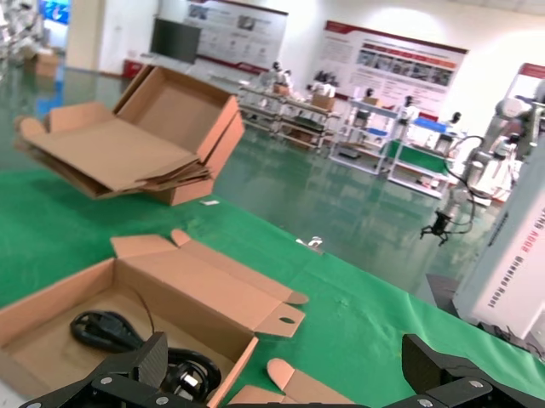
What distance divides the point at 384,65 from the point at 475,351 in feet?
19.716

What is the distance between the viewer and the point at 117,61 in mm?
5676

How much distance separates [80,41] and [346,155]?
471.5 cm

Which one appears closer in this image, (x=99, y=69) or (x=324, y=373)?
(x=324, y=373)

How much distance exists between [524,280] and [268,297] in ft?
3.972

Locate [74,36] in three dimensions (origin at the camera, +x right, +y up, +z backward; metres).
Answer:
(-3.105, 2.627, -5.127)

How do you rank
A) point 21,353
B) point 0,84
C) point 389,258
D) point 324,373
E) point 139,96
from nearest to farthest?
point 21,353
point 324,373
point 139,96
point 389,258
point 0,84

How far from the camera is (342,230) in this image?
10.162 feet

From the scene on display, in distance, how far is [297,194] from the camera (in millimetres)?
3701

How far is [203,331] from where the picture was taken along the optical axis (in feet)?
1.523

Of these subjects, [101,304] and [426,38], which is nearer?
[101,304]

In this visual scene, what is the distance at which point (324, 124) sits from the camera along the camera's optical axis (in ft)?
19.239

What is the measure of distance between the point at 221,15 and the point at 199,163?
672.2 cm

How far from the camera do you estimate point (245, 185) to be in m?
3.473

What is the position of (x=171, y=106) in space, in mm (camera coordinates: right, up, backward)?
(-265, 256, -859)

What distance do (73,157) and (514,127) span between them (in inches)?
73.77

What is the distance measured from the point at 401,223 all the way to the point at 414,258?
2.862 ft

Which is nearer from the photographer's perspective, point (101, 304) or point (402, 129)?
point (101, 304)

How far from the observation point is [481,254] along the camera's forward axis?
145.0cm

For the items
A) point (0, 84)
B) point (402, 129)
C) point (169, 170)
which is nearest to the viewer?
point (169, 170)

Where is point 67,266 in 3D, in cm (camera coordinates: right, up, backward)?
(-32.6, -9.7, -52.2)

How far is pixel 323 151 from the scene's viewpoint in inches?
243.75

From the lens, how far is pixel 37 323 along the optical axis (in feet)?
1.323
